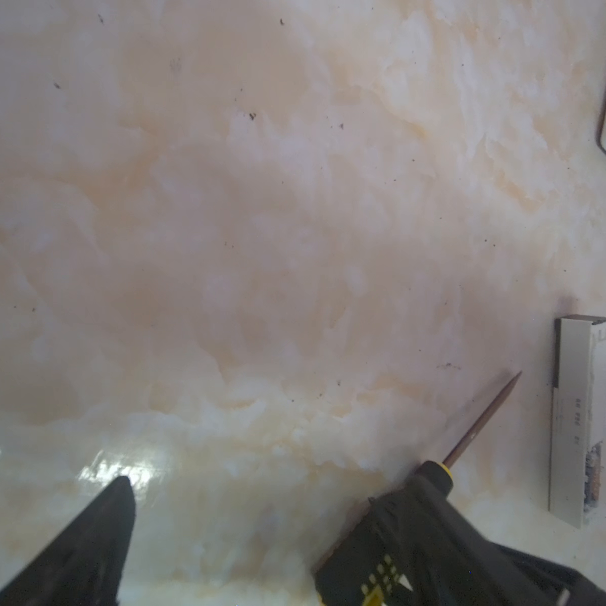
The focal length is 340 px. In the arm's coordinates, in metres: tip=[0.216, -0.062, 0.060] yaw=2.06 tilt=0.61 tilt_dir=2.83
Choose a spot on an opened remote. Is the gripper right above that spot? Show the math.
Opened remote: at (570, 420)
Spot straight below the gripper: (205, 425)
Gap right in the image: about 0.277 m
Gap up in the image: about -0.041 m
Image right, in the arm's axes = (cos(yaw), sin(yaw)) = (cos(2.06), sin(2.06)) = (-0.470, 0.883)
Image up, in the arm's axes = (-sin(yaw), cos(yaw)) = (-0.883, -0.470)
Move = gap right * image right + gap up * image up = 0.277 * (-0.470, 0.883) + (-0.041) * (-0.883, -0.470) = (-0.094, 0.264) m
New position = tip + move = (0.216, -0.062) + (-0.094, 0.264) = (0.122, 0.202) m
Distance to move = sqrt((-0.094)^2 + 0.264^2) = 0.280 m
Lined up (within 0.02 m)? 0.280 >= 0.02, so no
